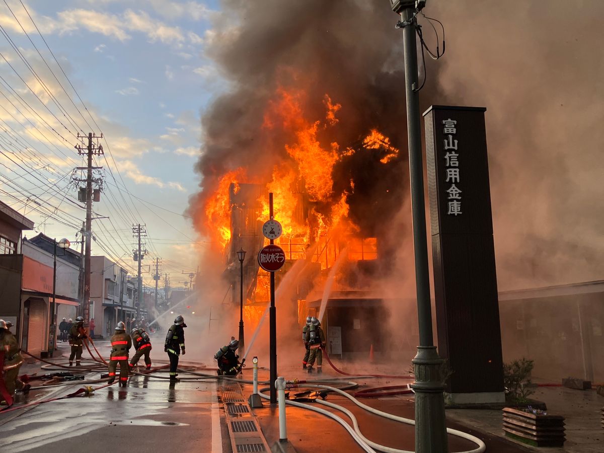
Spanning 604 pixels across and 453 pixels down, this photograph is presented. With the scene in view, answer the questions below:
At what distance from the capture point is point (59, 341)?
42562 millimetres

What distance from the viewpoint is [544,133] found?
19203 millimetres

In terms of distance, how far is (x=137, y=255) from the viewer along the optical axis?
235ft

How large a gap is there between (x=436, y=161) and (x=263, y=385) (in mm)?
6734

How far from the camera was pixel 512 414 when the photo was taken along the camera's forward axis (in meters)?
6.53

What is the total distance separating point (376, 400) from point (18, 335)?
60.7 ft

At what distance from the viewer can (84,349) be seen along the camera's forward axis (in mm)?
31250

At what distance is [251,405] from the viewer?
8781 mm

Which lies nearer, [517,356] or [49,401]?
[49,401]

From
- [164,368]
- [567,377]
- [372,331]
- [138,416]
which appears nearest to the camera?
[138,416]

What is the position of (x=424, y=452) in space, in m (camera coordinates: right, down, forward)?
(1.09, 2.01, 4.29)

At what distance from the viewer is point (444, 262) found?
9.02 meters

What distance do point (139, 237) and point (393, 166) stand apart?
57.4 m

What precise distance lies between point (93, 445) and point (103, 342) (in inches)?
1520

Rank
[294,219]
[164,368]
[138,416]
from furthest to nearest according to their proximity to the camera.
[294,219] → [164,368] → [138,416]

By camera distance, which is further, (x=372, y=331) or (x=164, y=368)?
(x=372, y=331)

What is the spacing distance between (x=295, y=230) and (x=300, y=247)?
1.08 meters

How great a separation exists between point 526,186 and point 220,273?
101 feet

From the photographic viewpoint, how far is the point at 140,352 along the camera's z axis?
1449 centimetres

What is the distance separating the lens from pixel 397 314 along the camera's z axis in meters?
19.6

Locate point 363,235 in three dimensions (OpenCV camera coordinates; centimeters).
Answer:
(317, 48, 2481)

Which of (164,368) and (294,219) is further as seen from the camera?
(294,219)

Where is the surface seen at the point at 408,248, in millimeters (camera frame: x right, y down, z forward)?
(4976, 1019, 22422)
